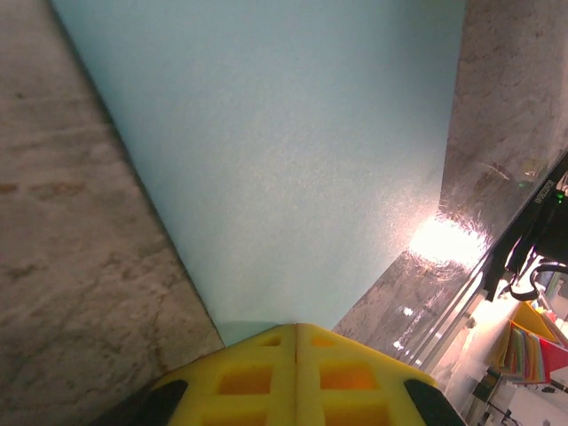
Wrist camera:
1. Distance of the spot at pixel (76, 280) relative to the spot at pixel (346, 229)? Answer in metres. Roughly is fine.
0.07m.
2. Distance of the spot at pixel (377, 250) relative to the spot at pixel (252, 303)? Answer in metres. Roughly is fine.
0.05m.
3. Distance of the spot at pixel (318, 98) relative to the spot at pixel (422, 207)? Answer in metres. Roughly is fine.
0.08m.
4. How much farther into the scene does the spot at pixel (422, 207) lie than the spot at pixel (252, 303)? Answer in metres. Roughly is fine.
0.05m.
